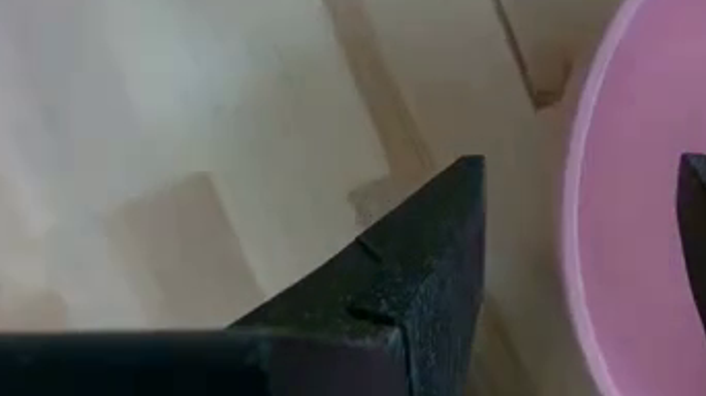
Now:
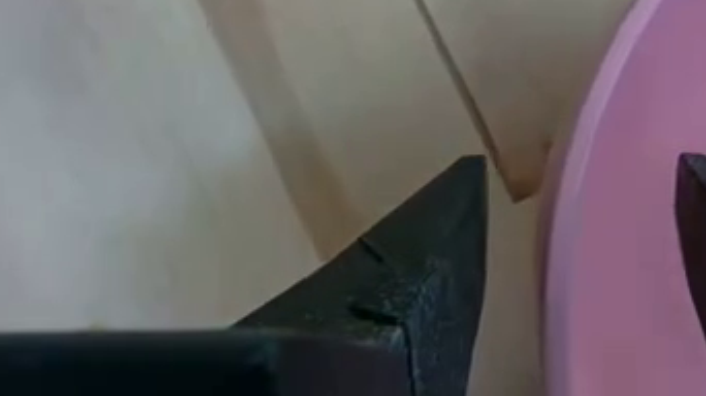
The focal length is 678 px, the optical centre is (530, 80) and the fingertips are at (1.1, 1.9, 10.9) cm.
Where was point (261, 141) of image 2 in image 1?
[333, 36]
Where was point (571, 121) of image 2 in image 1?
[586, 64]
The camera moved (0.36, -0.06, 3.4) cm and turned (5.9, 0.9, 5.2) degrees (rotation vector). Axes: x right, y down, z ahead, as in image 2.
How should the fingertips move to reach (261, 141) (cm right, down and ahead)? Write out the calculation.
In image 1: (333, 36)
Lens distortion: small
Without the rotation = (333, 36) rotated by (-5.9, -0.9, -5.2) degrees = (321, 124)
Disparity in x = 321 - 261 = 60 px
Pixels from centre = 321 - 530 = -209 px
Depth = (focal length * move right - pixels from centre * move ahead) / disparity = (678 * 0.36 - (-209) * 3.4) / 60 = (244.08 - (-710.6)) / 60 = 954.68 / 60 = 15.9 cm
Right of the camera = (x - centre x) * depth / focal length = (261 - 530) * 15.9 / 678 = -6.3 cm
Down from the camera = (y - centre y) * depth / focal length = (141 - 80) * 15.9 / 678 = 1.4 cm
Offset = (right, down, depth) - fingertips = (-6.3, 1.4, 15.9) - (1.1, 1.9, 10.9) = (-7.4, -0.5, 5.0) cm
Would closing now pinch that exact spot? no
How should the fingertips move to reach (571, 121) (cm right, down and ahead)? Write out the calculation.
In image 1: (586, 64)
Lens distortion: small
Without the rotation = (586, 64) rotated by (-5.9, -0.9, -5.2) degrees = (577, 129)
Disparity in y = 129 - 121 = 8 px, too small to triangulate
Depth: about 10.4 cm
Right of the camera = (x - centre x) * depth / focal length = (571 - 530) * 10.4 / 678 = 0.6 cm
Down from the camera = (y - centre y) * depth / focal length = (121 - 80) * 10.4 / 678 = 0.6 cm
Offset = (right, down, depth) - fingertips = (0.6, 0.6, 10.4) - (1.1, 1.9, 10.9) = (-0.5, -1.3, -0.5) cm
Would closing now pinch that exact spot? maybe
